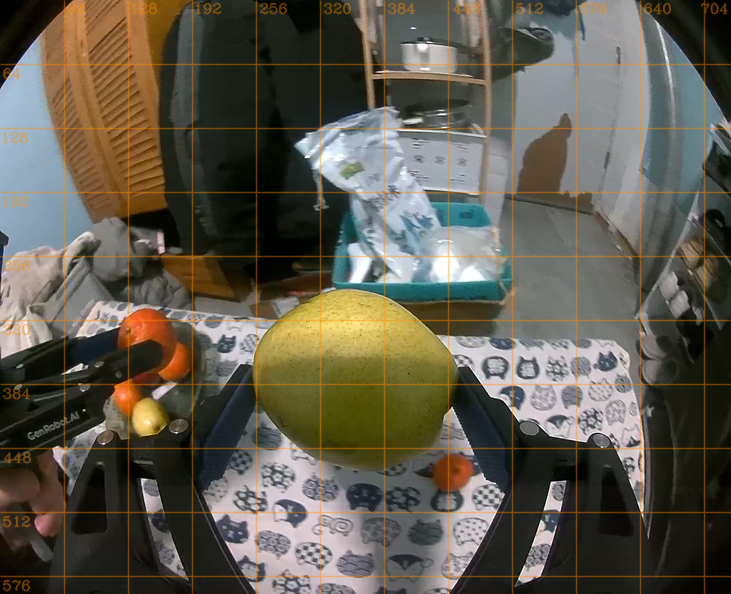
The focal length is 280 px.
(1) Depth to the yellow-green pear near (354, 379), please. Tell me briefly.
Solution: Roughly 9.0 centimetres.
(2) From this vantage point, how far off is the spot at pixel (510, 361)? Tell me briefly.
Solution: It's about 33.9 centimetres away.
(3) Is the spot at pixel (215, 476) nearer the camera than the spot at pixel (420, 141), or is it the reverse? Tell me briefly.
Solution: The spot at pixel (215, 476), I think.
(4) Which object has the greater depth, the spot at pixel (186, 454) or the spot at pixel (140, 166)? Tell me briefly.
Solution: Farther: the spot at pixel (140, 166)
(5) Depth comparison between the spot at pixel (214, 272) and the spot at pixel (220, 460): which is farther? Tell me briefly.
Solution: I'd go with the spot at pixel (214, 272).
